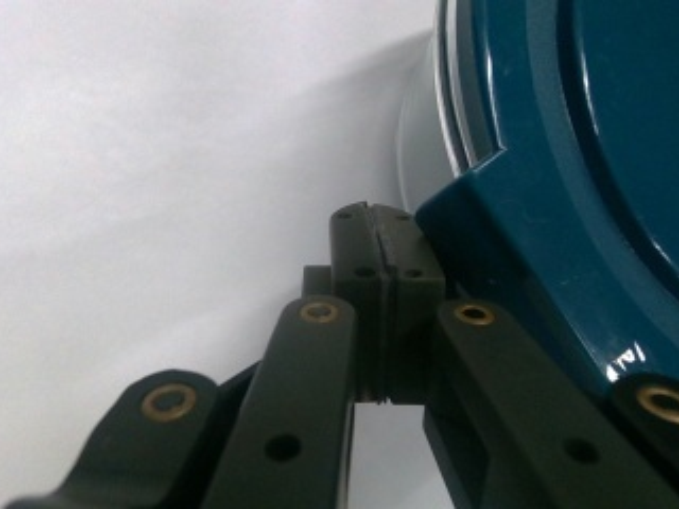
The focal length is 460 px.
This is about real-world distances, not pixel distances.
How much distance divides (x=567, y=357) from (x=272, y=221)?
0.082 meters

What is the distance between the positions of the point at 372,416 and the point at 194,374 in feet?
0.251

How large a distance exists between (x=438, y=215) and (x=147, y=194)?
77 mm

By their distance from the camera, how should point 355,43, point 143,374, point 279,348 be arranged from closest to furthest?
1. point 279,348
2. point 143,374
3. point 355,43

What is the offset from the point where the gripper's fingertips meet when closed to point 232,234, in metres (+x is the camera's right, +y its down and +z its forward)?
(-0.034, -0.001, 0.019)

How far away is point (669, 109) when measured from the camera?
0.302 feet

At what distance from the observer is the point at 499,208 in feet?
0.263

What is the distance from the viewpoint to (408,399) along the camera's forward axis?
3.42 inches

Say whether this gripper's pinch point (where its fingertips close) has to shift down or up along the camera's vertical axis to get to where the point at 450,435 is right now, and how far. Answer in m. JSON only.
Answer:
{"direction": "down", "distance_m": 0.034}

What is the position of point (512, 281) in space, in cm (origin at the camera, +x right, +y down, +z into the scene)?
(3.1, 0.5, 8.3)

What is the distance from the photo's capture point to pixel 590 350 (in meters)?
0.079

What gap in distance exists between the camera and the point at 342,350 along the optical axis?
69 millimetres

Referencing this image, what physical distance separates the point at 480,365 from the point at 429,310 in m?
0.019

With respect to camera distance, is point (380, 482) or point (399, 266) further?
point (380, 482)

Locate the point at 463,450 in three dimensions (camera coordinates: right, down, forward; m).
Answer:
(0.019, 0.031, 0.071)

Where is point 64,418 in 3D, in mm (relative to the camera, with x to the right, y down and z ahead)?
(-65, 39, 107)

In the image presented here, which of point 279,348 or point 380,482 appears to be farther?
point 380,482

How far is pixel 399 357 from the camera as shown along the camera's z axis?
0.280 feet

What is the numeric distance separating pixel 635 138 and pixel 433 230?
0.043 meters

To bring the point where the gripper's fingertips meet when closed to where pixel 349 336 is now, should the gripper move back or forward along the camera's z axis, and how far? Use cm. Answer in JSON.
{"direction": "back", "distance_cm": 3.6}

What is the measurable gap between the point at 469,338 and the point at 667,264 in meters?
0.046

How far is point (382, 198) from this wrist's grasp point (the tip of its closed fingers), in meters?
0.035

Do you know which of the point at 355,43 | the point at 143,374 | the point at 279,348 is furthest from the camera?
the point at 355,43

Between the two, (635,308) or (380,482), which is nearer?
(635,308)

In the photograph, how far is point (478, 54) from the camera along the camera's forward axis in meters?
0.084

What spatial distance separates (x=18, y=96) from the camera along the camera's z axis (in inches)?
4.59

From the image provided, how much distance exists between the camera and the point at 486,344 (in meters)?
0.070
